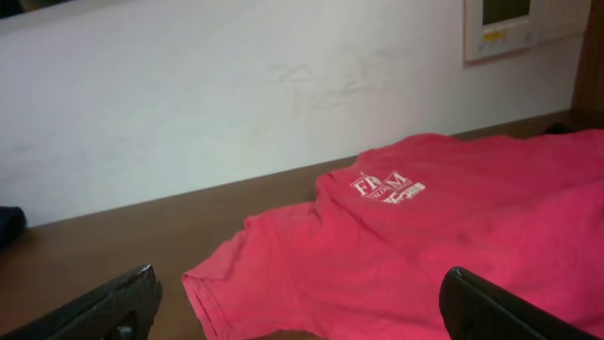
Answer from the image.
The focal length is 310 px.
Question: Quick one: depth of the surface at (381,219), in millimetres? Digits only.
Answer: 405

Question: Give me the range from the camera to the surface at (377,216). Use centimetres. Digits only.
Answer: 40.9

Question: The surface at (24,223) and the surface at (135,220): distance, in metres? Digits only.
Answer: 0.306

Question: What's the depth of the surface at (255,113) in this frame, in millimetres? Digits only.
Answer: 603

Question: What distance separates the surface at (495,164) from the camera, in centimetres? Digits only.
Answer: 45.6

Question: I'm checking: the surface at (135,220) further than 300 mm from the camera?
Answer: Yes

